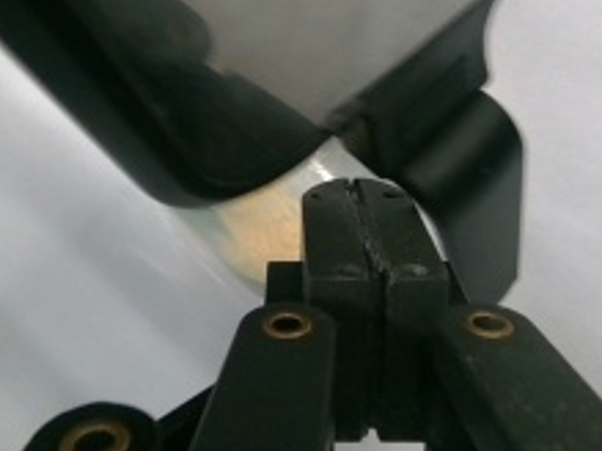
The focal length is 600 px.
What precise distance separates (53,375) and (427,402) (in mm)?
126

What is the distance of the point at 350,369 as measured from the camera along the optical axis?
78mm

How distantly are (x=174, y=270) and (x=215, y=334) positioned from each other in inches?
0.93

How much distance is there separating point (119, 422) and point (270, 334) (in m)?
0.018

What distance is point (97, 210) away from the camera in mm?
188

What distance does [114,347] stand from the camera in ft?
0.549

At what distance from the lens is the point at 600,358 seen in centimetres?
13.7

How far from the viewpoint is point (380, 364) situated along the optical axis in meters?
0.078

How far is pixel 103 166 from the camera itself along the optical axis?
0.636ft

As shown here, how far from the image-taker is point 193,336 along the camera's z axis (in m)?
0.163

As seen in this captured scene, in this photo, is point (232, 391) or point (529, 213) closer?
point (232, 391)

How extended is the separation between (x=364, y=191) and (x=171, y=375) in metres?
0.091

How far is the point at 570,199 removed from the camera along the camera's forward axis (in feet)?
0.505

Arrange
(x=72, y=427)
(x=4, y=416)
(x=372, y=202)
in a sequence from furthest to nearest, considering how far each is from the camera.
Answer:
(x=4, y=416) → (x=372, y=202) → (x=72, y=427)

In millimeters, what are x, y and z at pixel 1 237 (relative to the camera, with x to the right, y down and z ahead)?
(-96, 4, 192)

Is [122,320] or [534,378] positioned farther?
[122,320]

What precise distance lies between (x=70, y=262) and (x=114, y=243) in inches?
0.58

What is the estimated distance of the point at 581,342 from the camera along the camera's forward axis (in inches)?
5.48

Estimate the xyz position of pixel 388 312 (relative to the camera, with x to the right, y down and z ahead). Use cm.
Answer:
(1.1, 1.1, 7.4)

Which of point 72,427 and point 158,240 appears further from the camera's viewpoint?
point 158,240

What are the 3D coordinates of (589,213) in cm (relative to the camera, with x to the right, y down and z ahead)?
(7.3, -0.3, 15.1)

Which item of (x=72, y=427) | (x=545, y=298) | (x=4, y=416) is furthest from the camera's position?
(x=4, y=416)

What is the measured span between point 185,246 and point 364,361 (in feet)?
0.350
